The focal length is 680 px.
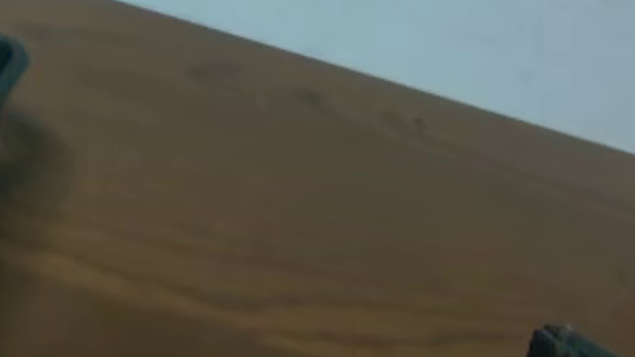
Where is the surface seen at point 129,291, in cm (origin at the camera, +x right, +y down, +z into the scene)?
(-9.2, 5.5, 32.3)

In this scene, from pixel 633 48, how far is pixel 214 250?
0.453 metres

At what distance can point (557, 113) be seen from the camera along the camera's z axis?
0.675 m

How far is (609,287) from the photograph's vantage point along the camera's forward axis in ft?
1.620

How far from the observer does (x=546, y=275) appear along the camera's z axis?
47.7 centimetres

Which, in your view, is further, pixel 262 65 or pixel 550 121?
pixel 550 121

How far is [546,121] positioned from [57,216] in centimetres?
49.3

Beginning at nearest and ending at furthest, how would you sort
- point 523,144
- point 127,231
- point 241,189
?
1. point 127,231
2. point 241,189
3. point 523,144

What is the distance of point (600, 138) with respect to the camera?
0.696 metres

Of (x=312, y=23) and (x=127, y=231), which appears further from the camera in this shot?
(x=312, y=23)

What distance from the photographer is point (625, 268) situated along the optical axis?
0.523m

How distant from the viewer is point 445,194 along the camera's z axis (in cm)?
51.3

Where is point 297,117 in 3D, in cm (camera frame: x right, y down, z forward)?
(-1.7, -4.8, 52.6)

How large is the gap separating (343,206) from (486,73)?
0.863 feet

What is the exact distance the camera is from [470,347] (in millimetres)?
389

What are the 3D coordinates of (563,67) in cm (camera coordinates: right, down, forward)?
(21.7, -10.2, 64.5)

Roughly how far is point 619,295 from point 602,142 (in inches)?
9.81

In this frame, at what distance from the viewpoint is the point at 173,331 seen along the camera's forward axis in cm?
31.5

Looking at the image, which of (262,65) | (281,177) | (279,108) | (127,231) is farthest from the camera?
(262,65)

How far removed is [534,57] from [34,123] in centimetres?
44.5

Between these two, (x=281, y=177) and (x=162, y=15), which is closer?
(x=281, y=177)

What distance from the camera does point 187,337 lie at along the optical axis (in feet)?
1.037

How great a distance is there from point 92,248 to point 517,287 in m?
0.266
